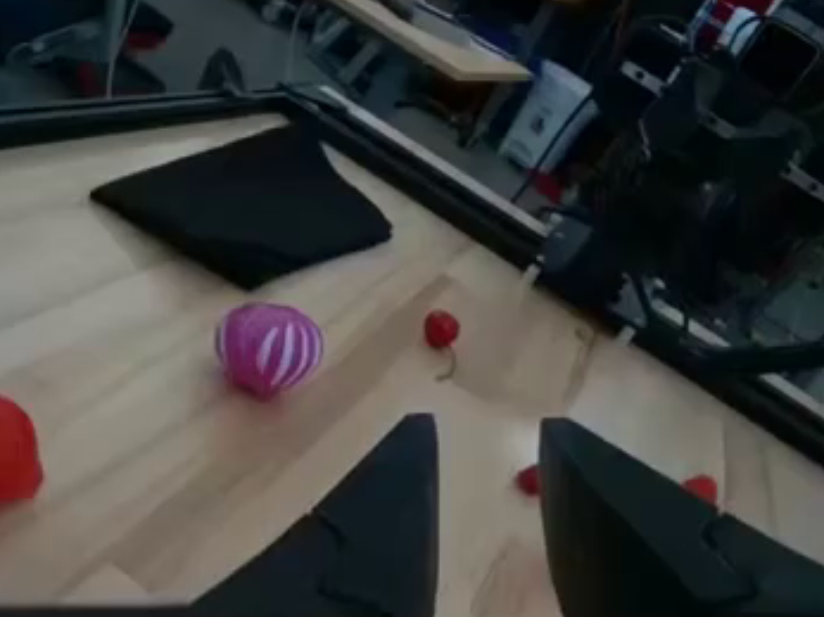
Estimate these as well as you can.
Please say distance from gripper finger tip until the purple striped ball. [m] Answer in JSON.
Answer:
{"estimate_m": 0.282}
